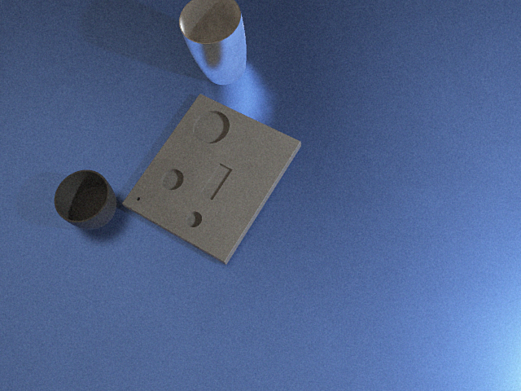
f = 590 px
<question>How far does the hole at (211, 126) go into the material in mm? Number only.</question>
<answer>7</answer>
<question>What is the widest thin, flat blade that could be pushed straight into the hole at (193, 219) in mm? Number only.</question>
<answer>22</answer>
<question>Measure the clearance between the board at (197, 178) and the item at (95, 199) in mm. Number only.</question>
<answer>9</answer>
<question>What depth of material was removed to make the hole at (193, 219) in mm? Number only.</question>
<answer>8</answer>
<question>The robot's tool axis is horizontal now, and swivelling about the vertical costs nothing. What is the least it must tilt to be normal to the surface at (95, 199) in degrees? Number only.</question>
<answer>90</answer>
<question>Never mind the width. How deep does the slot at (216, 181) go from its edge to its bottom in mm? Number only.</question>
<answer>4</answer>
